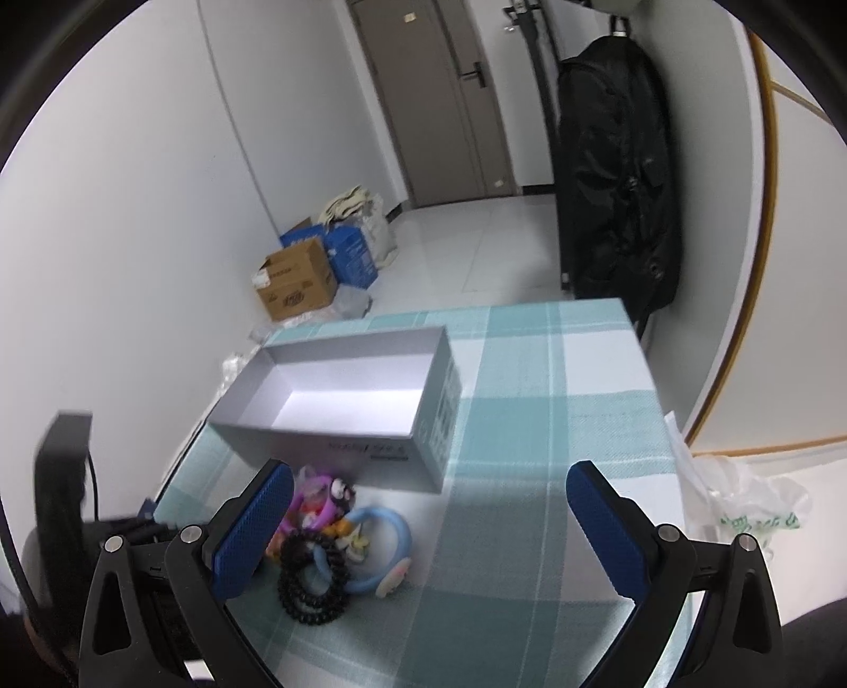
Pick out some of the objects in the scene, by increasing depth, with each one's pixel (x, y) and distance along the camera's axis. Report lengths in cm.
black coil hair tie: [304, 606], 14.9 cm
purple ring: [329, 514], 17.9 cm
blue ring: [357, 516], 18.3 cm
white open box: [375, 409], 26.6 cm
white plastic bag: [232, 365], 96.8 cm
brown cardboard box: [296, 279], 104.9 cm
blue box: [350, 260], 129.8 cm

